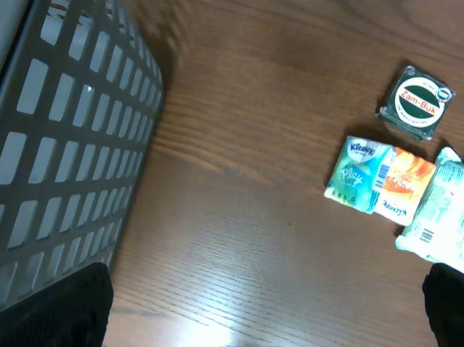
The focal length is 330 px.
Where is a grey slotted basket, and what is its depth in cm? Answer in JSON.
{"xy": [70, 121], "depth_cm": 19.9}
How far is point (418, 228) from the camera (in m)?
0.35
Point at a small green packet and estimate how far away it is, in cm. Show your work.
Position in the image: (420, 97)
Opposite edges: (401, 130), (431, 77)
Size in the image = sqrt((431 - 401)^2 + (130 - 77)^2) = 61 px
Real size ≈ 6.7 cm
Distance = focal length * real size / size in the image = 330 * 6.7 / 61 = 36.2 cm
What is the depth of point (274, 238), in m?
0.38
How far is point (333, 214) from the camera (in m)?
0.38
